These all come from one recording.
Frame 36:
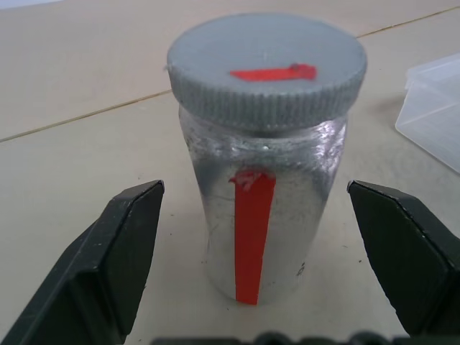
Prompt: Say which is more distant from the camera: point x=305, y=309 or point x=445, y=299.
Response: point x=305, y=309

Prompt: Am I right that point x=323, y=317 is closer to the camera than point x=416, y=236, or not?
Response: no

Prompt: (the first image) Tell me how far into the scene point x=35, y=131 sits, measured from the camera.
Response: 21.8cm

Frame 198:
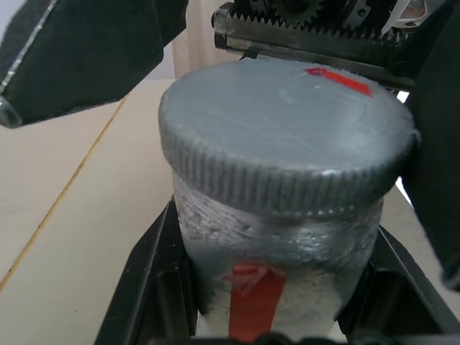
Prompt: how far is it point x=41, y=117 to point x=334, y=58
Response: 8.8cm

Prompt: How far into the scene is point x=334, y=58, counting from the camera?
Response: 9.6cm

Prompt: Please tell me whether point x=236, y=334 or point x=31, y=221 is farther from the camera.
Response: point x=31, y=221

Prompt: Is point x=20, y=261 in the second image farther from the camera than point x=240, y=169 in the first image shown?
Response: yes

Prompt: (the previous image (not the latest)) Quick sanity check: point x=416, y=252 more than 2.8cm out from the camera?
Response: yes

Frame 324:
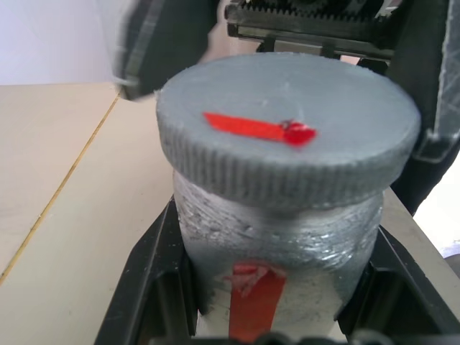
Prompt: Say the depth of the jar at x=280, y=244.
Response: 5.2cm

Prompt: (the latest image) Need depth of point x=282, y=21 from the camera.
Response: 9.5cm

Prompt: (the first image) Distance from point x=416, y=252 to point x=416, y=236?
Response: 0.4cm

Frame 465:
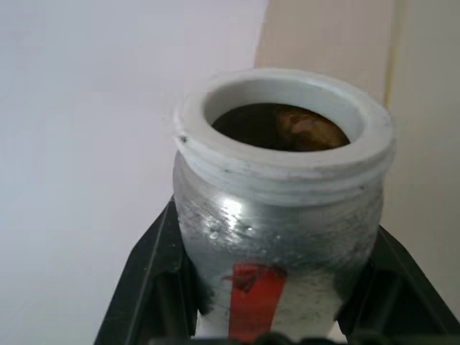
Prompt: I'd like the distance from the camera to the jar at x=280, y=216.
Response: 5.1cm

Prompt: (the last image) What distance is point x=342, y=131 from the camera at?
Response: 6.2cm

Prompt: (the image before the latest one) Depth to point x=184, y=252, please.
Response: 6.3cm

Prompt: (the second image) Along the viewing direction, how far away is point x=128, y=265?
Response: 6.1cm

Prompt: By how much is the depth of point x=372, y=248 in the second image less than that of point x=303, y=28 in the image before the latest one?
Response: 3.4cm

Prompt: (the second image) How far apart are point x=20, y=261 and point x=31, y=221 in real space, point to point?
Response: 4.8cm

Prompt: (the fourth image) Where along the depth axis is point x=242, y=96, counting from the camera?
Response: 6.3cm

